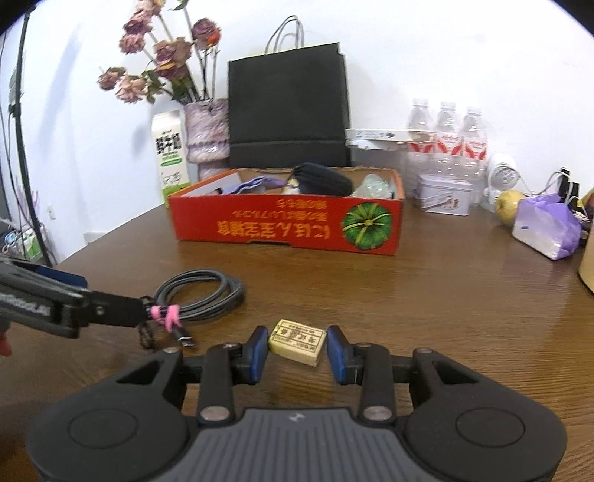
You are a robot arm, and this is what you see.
Q: The black pouch at (x=314, y=178) less wide than 5.2 cm? Return a boolean.
A: true
Q: How long would the black pouch at (x=314, y=178) be if I held it up to a ruler (centimeters)?
A: ~6.9 cm
Q: Guess how far the black pouch at (x=314, y=178) is from the lens. I need it in centimeters.
A: ~29.2 cm
